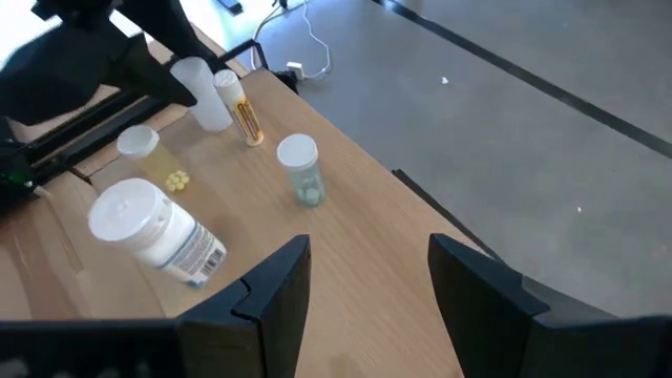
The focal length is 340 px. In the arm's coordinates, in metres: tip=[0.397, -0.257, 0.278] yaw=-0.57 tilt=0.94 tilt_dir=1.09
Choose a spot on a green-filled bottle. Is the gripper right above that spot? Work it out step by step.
Green-filled bottle: at (301, 167)
Where the gripper would land: (381, 329)
Offset right in the picture ≈ -0.046 m
Offset up in the picture ≈ 0.088 m
Picture right, in the arm's axes = (cos(yaw), sin(yaw)) = (cos(-0.57), sin(-0.57)) = (0.842, -0.540)
Picture up, in the arm's axes = (-sin(yaw), cos(yaw)) = (0.540, 0.842)
Move = offset right × picture right + offset up × picture up = -0.046 × (0.842, -0.540) + 0.088 × (0.540, 0.842) = (0.009, 0.099) m
Goal = tip + move = (0.397, -0.257) + (0.009, 0.099) = (0.406, -0.158) m
Length of the move = √(0.009² + 0.099²) = 0.099 m
Lined up (within 0.02 m)? 0.099 ≥ 0.02, so no
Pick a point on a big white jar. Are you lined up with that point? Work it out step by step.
Big white jar: at (152, 227)
Where the gripper would land: (381, 329)
Offset right in the picture ≈ -0.122 m
Offset up in the picture ≈ 0.039 m
Picture right, in the arm's axes = (cos(yaw), sin(yaw)) = (cos(-0.57), sin(-0.57)) = (0.842, -0.540)
Picture up, in the arm's axes = (-sin(yaw), cos(yaw)) = (0.540, 0.842)
Move = offset right × picture right + offset up × picture up = -0.122 × (0.842, -0.540) + 0.039 × (0.540, 0.842) = (-0.082, 0.099) m
Goal = tip + move = (0.397, -0.257) + (-0.082, 0.099) = (0.315, -0.158) m
Length of the move = √((-0.082)² + 0.099²) = 0.129 m
Lined up (within 0.02 m)? 0.129 ≥ 0.02, so no
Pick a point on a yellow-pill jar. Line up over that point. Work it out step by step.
Yellow-pill jar: at (158, 159)
Where the gripper would land: (381, 329)
Offset right in the picture ≈ -0.160 m
Offset up in the picture ≈ 0.112 m
Picture right, in the arm's axes = (cos(yaw), sin(yaw)) = (cos(-0.57), sin(-0.57)) = (0.842, -0.540)
Picture up, in the arm's axes = (-sin(yaw), cos(yaw)) = (0.540, 0.842)
Move = offset right × picture right + offset up × picture up = -0.160 × (0.842, -0.540) + 0.112 × (0.540, 0.842) = (-0.074, 0.181) m
Goal = tip + move = (0.397, -0.257) + (-0.074, 0.181) = (0.323, -0.076) m
Length of the move = √((-0.074)² + 0.181²) = 0.196 m
Lined up already (within 0.02 m)? 0.196 ≥ 0.02, so no
